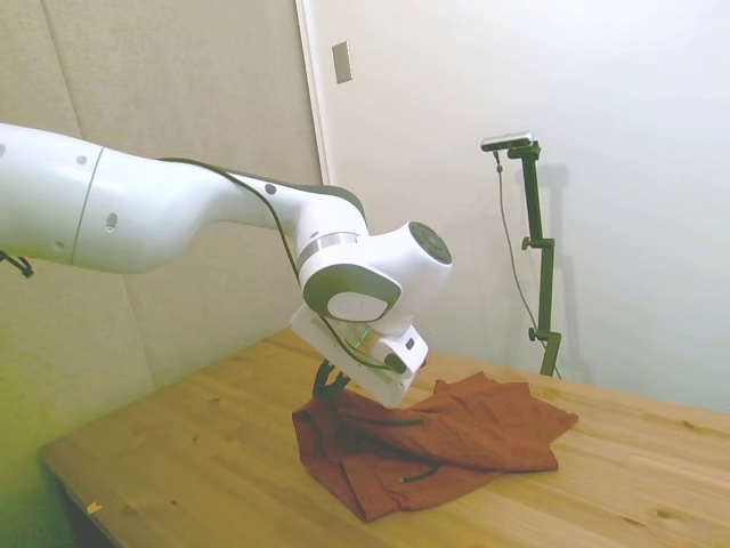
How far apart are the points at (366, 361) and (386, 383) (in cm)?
4.0
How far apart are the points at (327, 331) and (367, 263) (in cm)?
18.8
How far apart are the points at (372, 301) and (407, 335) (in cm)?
13.3
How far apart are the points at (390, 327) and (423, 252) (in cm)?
11.5
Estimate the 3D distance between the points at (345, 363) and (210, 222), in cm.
27.7
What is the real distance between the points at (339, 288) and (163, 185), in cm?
19.5
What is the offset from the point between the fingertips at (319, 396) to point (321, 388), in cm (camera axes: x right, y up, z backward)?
0.4, 1.9, 2.5
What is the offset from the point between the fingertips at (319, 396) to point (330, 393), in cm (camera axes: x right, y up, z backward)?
1.9, 1.4, 3.1
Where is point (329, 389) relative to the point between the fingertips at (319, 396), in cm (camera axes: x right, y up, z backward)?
1.7, 1.9, 3.2
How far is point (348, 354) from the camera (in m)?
0.639
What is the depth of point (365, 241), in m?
0.505
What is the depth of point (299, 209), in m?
0.551
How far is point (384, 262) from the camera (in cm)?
49.8
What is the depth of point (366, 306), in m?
0.504
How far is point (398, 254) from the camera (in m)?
0.502
